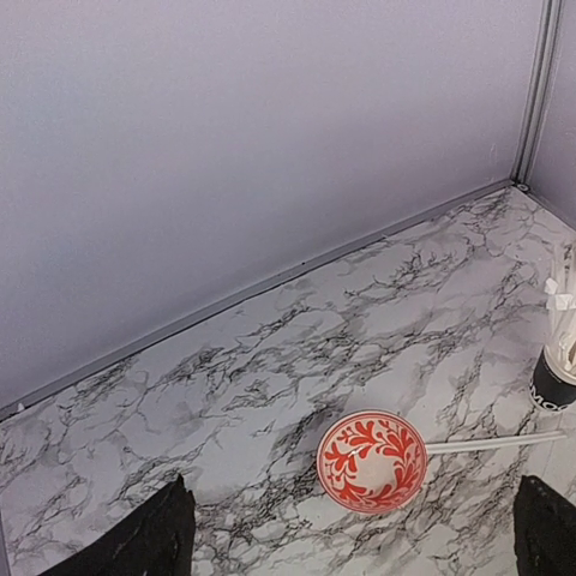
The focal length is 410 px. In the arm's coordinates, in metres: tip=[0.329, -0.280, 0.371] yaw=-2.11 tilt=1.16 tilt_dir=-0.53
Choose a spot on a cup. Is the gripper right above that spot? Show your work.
Cup: pixel (556, 389)
Spot straight below the gripper: (360, 574)
Gap right in the image ≈ 0.233 m
Gap up in the image ≈ 0.179 m
Image right, in the arm's axes = (cos(yaw), sin(yaw)) = (cos(-2.11), sin(-2.11)) = (-0.513, -0.858)
Image up, in the arm's axes = (-sin(yaw), cos(yaw)) = (0.858, -0.513)
Move = gap right × image right + gap up × image up = 0.233 × (-0.513, -0.858) + 0.179 × (0.858, -0.513) = (0.034, -0.292) m
New position = tip + move = (0.329, -0.280) + (0.034, -0.292) = (0.363, -0.572) m
Distance to move = √(0.034² + (-0.292)²) = 0.294 m
Lined up (within 0.02 m)? 0.294 ≥ 0.02, so no
